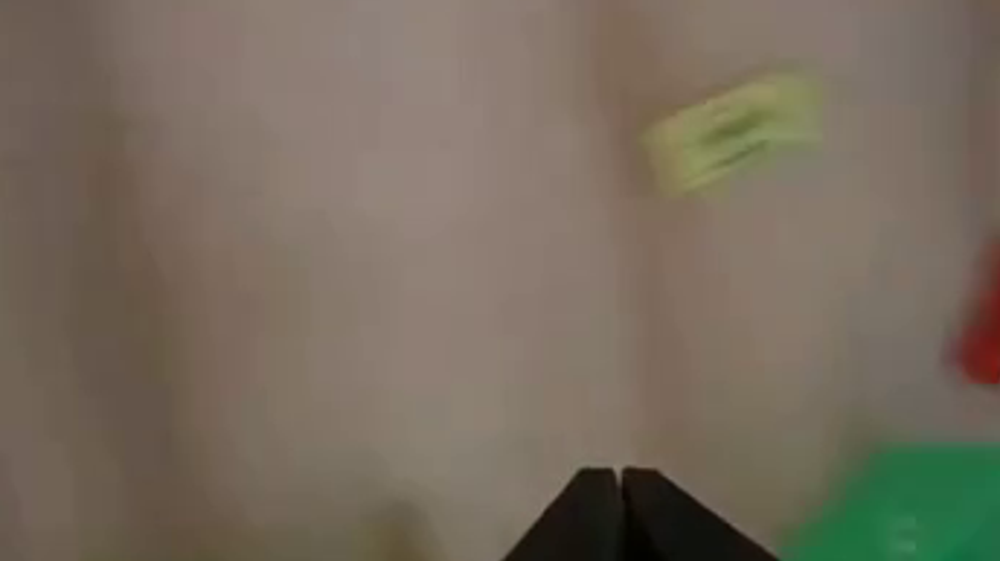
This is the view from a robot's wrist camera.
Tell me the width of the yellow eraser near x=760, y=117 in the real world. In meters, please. 0.021 m
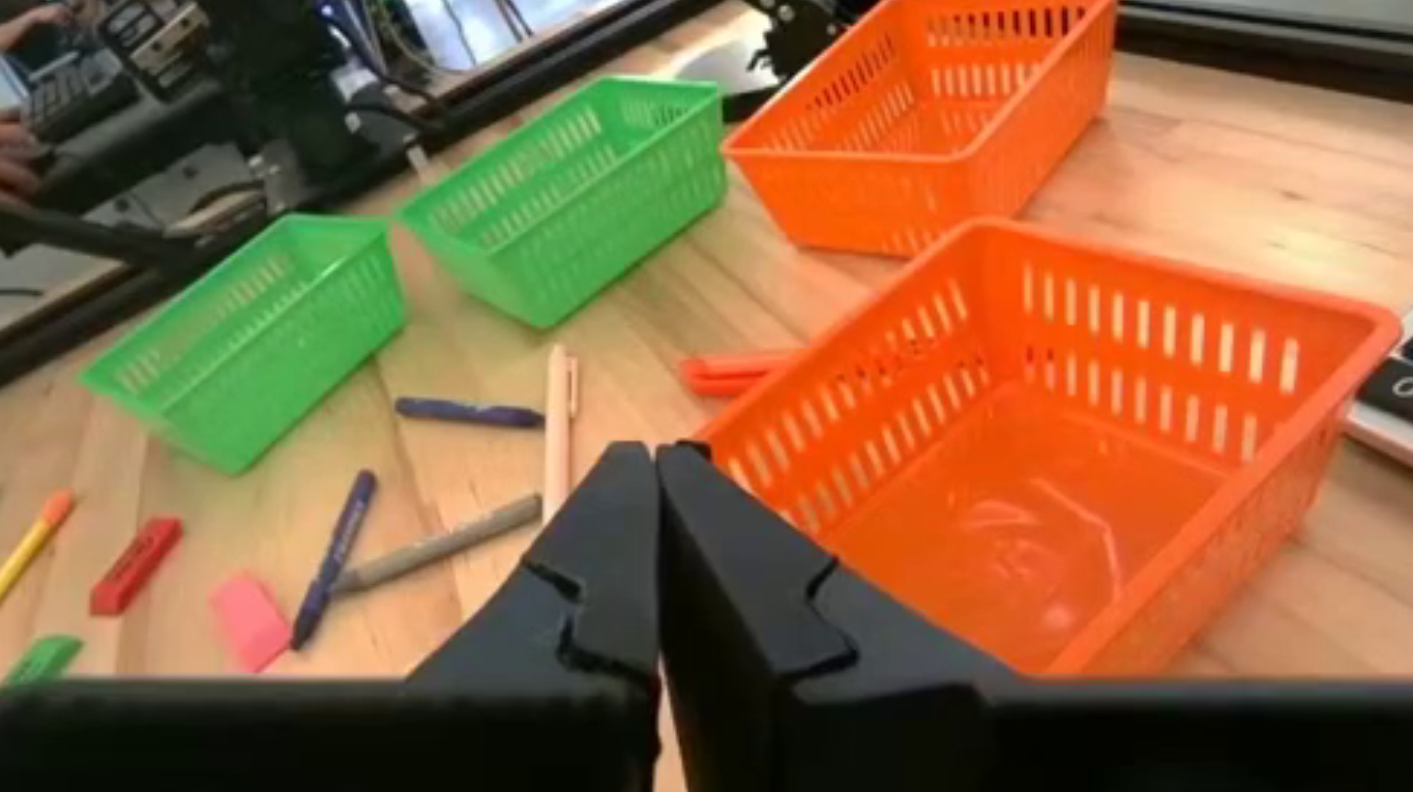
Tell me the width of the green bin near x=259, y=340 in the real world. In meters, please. 0.147 m
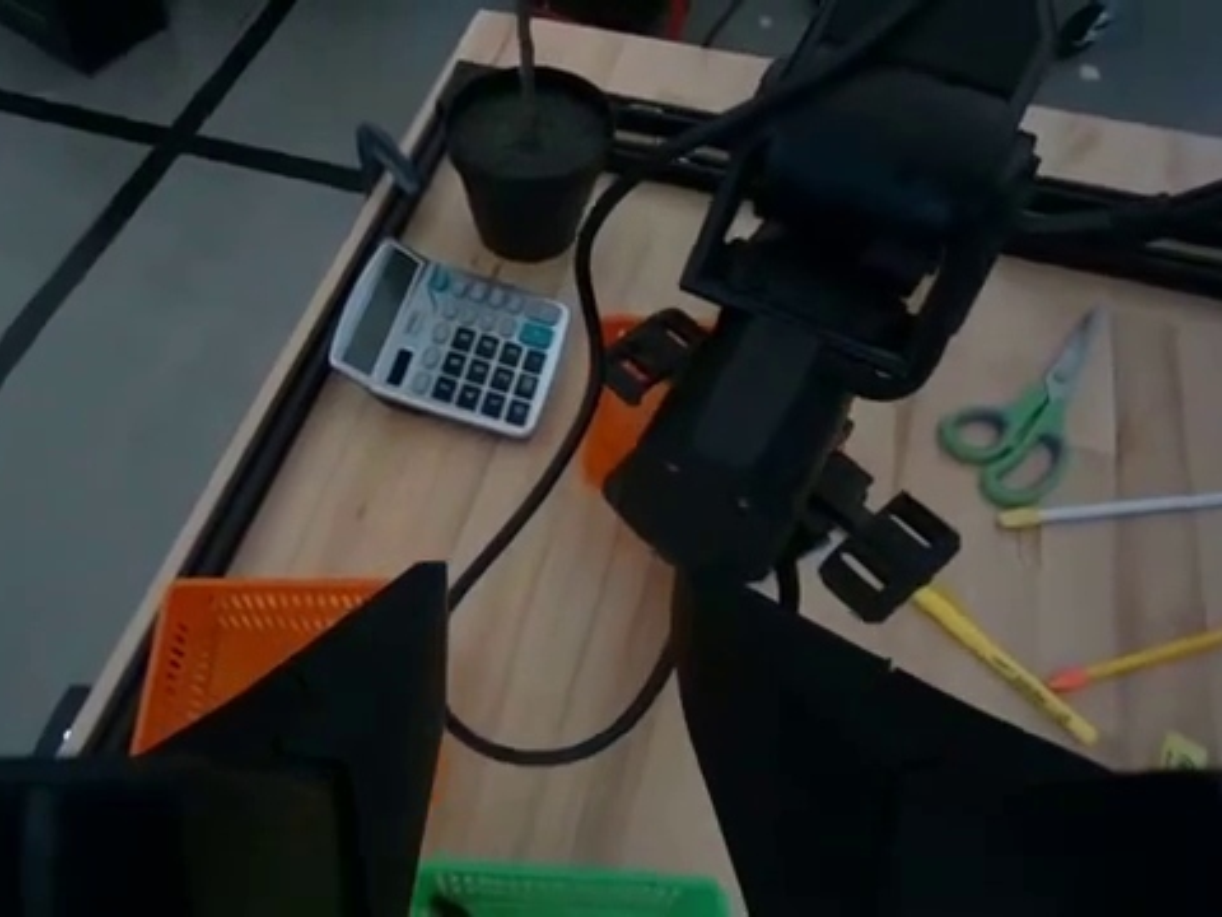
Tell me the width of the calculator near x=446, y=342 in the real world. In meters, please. 0.147 m
